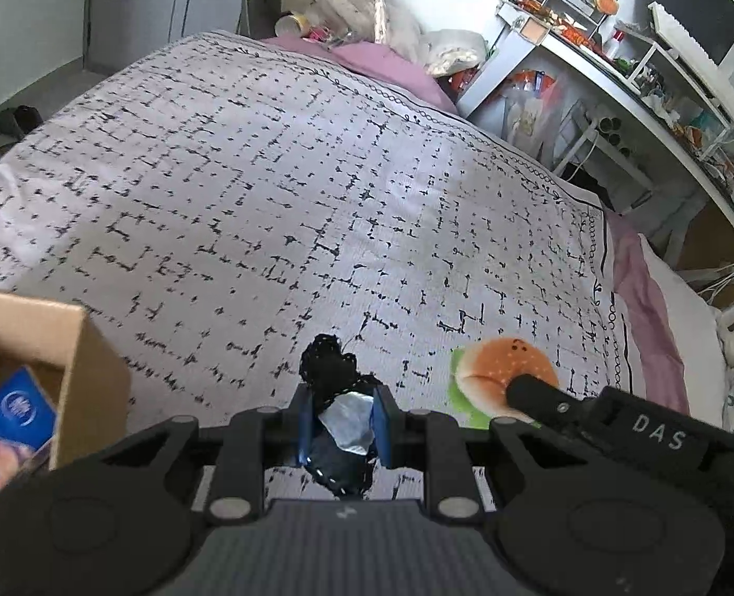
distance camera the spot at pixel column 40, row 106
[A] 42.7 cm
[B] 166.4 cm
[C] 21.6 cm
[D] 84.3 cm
D
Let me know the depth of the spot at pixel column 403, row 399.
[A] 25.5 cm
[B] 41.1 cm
A
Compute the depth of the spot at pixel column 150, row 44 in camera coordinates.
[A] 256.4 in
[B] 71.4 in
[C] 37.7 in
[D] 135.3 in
C
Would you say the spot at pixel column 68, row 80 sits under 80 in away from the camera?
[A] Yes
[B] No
A
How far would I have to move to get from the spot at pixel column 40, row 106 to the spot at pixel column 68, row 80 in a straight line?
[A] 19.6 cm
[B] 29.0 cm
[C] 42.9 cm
A
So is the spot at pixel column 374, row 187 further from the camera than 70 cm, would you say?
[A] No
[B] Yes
A
